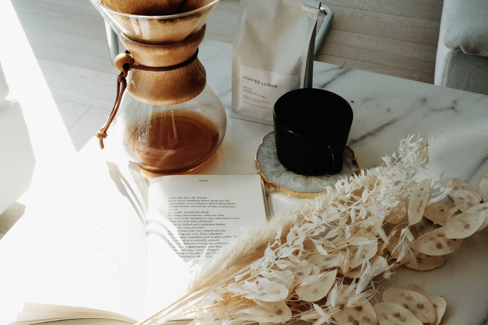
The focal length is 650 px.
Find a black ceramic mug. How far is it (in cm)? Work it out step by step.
Pixel: (312, 130)
Edges: (311, 88), (313, 175)
Size in pixels = √((313 − 311)² + (175 − 88)²) = 87 px
Real size ≈ 9.1 cm
Distance = focal length × real size / size in pixels = 650 × 9.1 / 87 = 68.0 cm
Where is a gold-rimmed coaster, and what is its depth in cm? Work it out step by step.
Pixel: (297, 180)
Edges: (256, 164), (356, 172)
Size in pixels = √((356 − 256)² + (172 − 164)²) = 100 px
Real size ≈ 10.7 cm
Distance = focal length × real size / size in pixels = 650 × 10.7 / 100 = 69.5 cm
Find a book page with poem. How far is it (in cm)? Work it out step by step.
Pixel: (193, 225)
Edges: (146, 300), (255, 175)
Size in pixels = √((255 − 146)² + (300 − 175)²) = 166 px
Real size ≈ 16.7 cm
Distance = focal length × real size / size in pixels = 650 × 16.7 / 166 = 65.4 cm
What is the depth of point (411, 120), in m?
0.781
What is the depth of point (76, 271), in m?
0.587
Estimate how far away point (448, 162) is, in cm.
71.9
